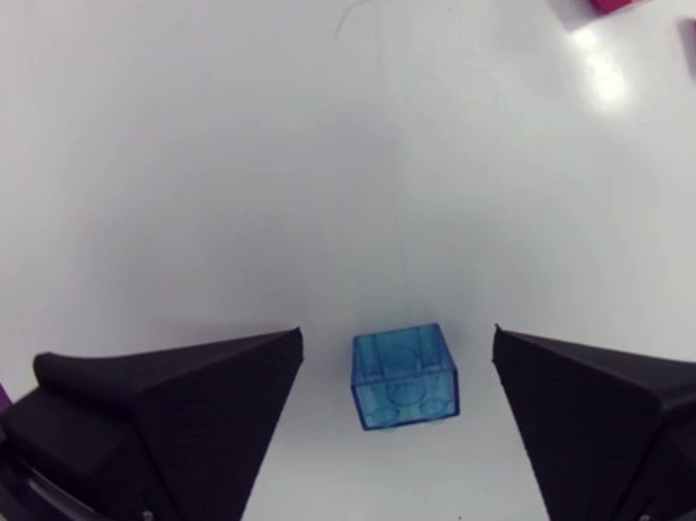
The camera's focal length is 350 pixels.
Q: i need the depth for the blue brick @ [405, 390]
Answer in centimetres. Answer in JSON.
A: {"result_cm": 9.8}
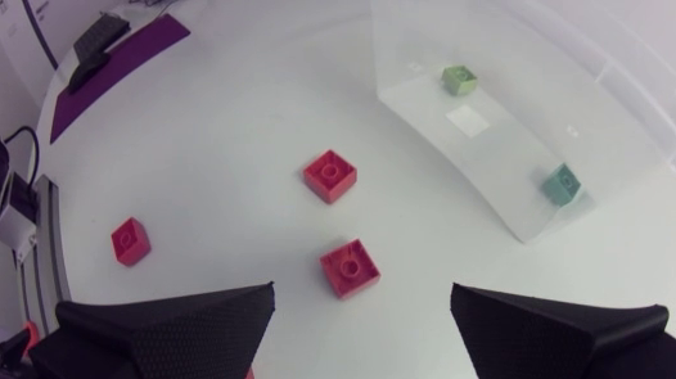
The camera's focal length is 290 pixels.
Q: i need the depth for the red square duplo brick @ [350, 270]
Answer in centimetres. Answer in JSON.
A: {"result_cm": 20.6}
